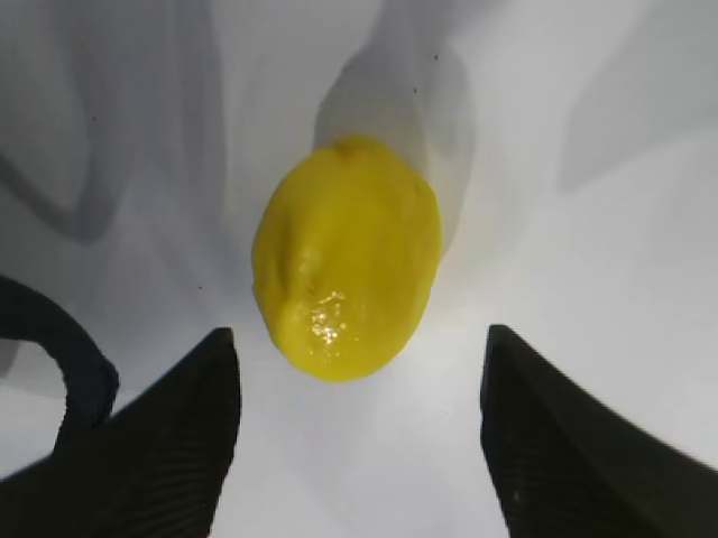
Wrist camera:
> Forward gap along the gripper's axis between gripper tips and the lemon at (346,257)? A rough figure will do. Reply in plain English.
1 inch ahead.
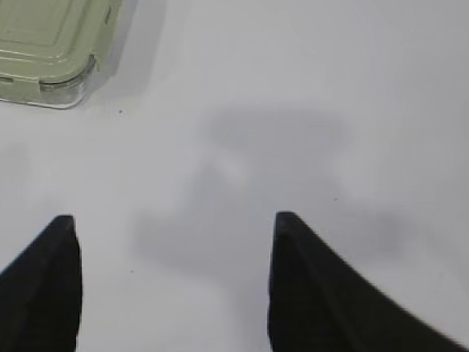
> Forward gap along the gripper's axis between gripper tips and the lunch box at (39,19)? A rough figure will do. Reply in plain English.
12 inches ahead.
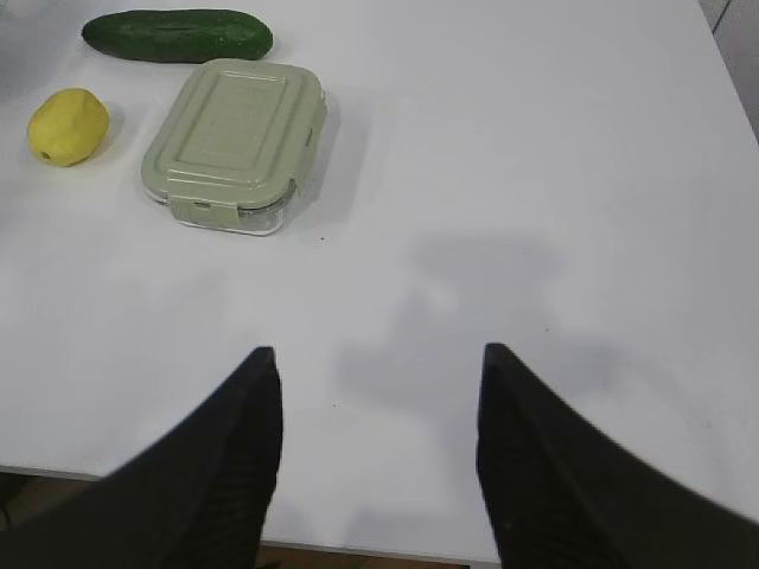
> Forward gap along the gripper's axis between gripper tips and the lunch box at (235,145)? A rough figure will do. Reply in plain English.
12 inches ahead.
